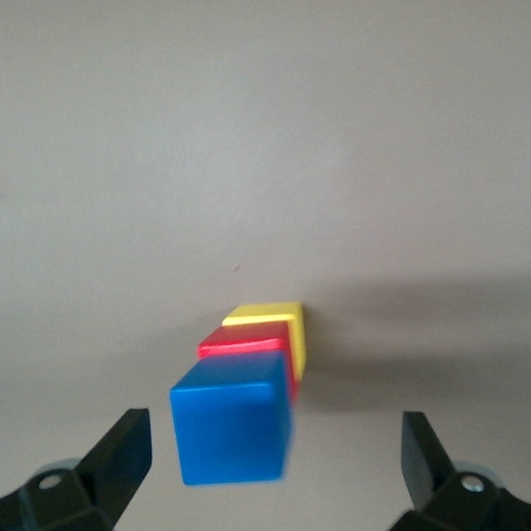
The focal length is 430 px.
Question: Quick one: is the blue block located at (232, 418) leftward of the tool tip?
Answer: yes

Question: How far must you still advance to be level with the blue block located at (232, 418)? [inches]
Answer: roughly 0.9 in

